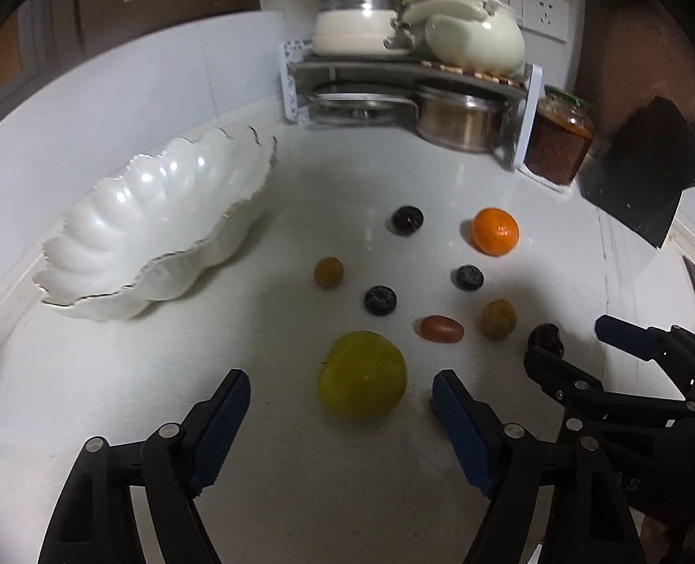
1. Check if point <248, 64> is closer to camera than point <574, 372>. (Y/N)
N
2. Does point <256, 142> appear deeper in the image than point <148, 325>? (Y/N)
Y
3. Estimate depth: point <321, 226>.
Around 27.0 cm
4. Work out how far point <125, 354> is from the camera's viewpoint.
Around 18.1 cm
5. Where along the depth axis is point <318, 77>, counting from the camera?
Around 47.0 cm
